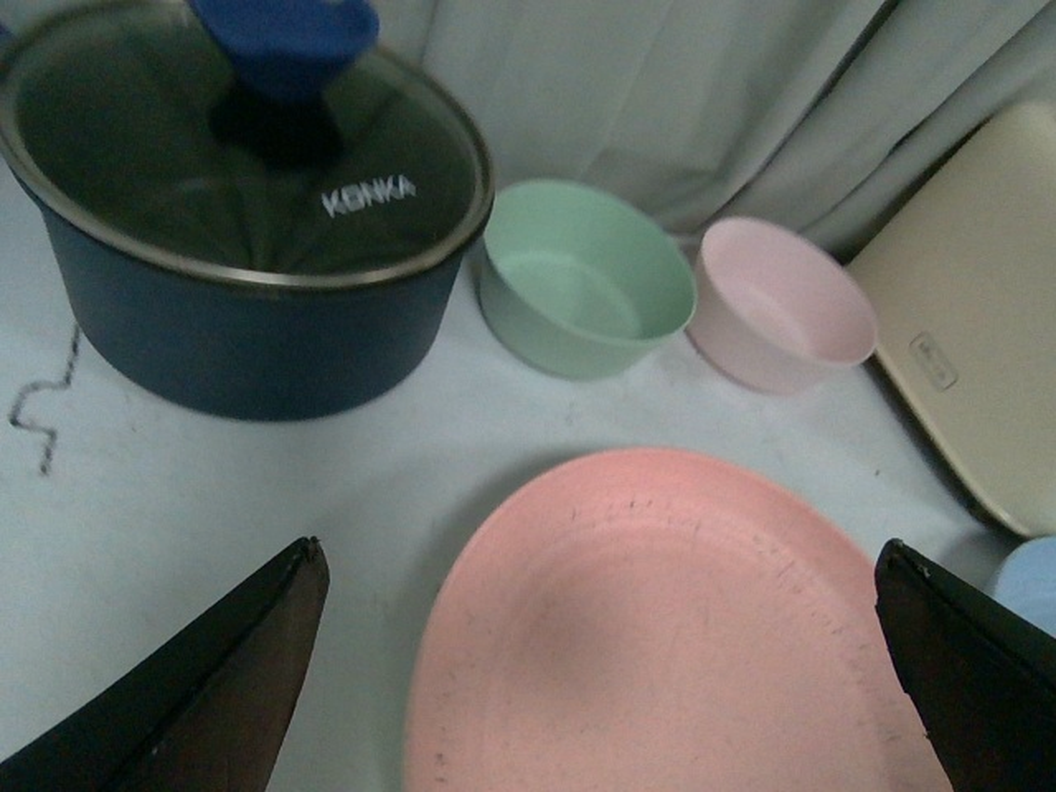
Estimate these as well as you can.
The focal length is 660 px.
1. Can the hand, opened 5.6 centimeters, get around the green bowl near <588, 287>? Yes or no?
no
2. Determine whether the pink bowl near <782, 320> is narrower than 30 centimeters. Yes or no?
yes
